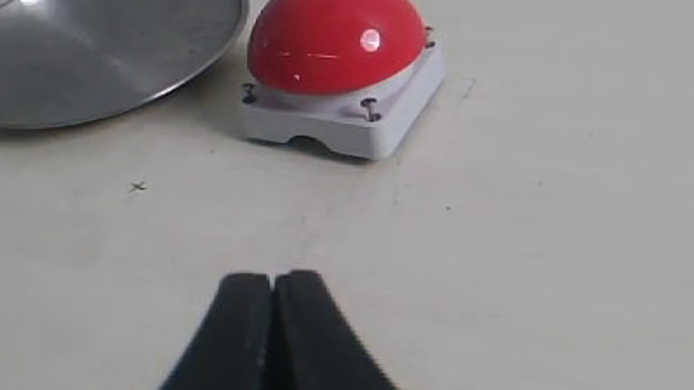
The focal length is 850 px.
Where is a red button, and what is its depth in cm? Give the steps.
Position in the image: (338, 30)
Edges: (253, 31), (425, 31)
Apparent span = 425 - 253 = 172 px
Actual span ≈ 8.8 cm
Depth = focal length · actual span / apparent span = 850 · 8.8 / 172 = 43.5 cm
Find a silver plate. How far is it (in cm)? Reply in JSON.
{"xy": [94, 44], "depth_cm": 58.3}
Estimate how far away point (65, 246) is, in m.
0.42
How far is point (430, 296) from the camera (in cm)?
35.0
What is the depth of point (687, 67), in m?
0.45
